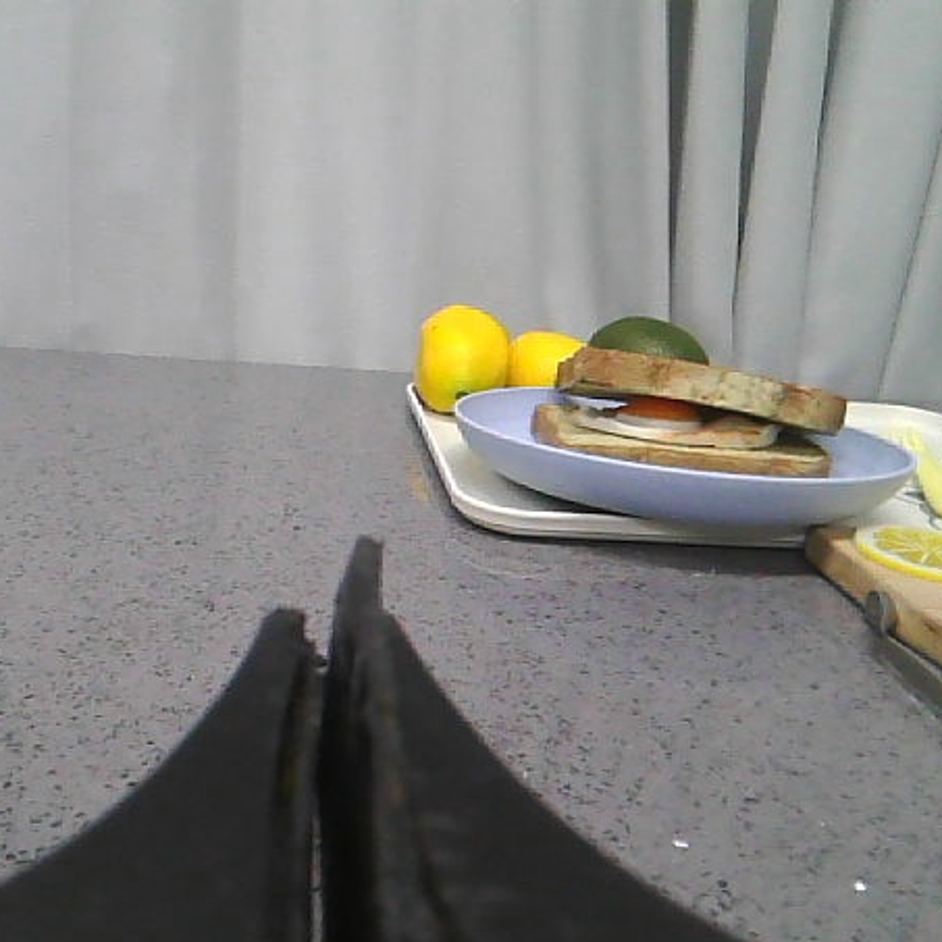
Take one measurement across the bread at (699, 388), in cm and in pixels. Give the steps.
Actual span ≈ 14.1 cm
Opposite edges: (558, 366), (846, 411)
Span in pixels = √((846 − 558)² + (411 − 366)²) = 291 px
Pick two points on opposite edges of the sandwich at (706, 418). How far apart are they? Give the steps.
Actual span ≈ 13.2 cm
Opposite edges: (566, 395), (808, 435)
Span in pixels = √((808 − 566)² + (435 − 395)²) = 245 px
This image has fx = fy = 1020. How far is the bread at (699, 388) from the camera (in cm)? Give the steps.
Distance from the camera = focal length × actual span / span in pixels = 1020 × 14.1 / 291 = 49.4 cm
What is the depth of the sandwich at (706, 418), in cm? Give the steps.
Distance from the camera = focal length × actual span / span in pixels = 1020 × 13.2 / 245 = 55.0 cm
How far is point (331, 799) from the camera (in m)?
0.10
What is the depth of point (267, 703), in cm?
9.6
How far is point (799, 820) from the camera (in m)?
0.28
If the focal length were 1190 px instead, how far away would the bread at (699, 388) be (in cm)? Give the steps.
Distance from the camera = focal length × actual span / span in pixels = 1190 × 14.1 / 291 = 57.7 cm
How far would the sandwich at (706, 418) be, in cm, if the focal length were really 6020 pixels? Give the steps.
Distance from the camera = focal length × actual span / span in pixels = 6020 × 13.2 / 245 = 324.3 cm
